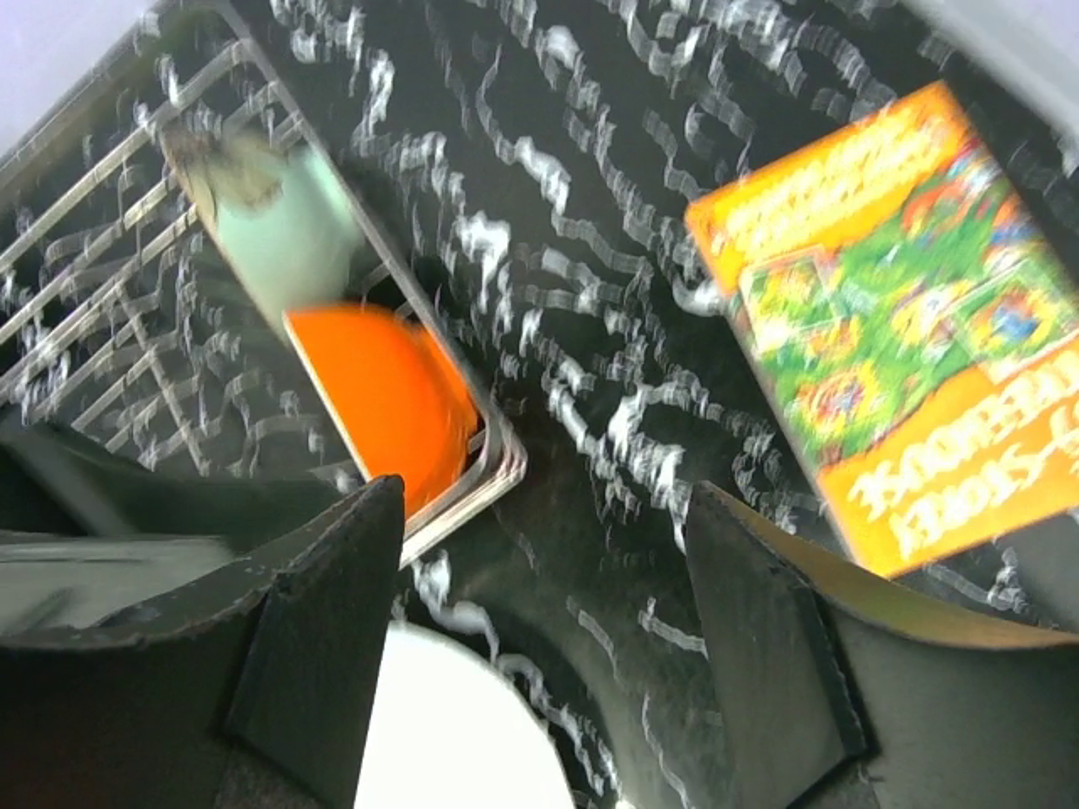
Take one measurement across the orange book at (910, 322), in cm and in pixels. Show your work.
Real size ≈ 19.8 cm
Opposite edges: (821, 141), (1012, 528)
Size in the image = √((1012 − 821)² + (528 − 141)²) = 432 px
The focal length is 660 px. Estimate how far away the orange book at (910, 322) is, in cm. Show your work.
Depth = focal length × real size ÷ size in the image = 660 × 19.8 ÷ 432 = 30.2 cm
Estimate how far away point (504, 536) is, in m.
0.365
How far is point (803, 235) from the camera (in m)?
0.318
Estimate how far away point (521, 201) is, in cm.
39.4
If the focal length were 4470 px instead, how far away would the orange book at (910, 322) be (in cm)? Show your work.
Depth = focal length × real size ÷ size in the image = 4470 × 19.8 ÷ 432 = 204.9 cm
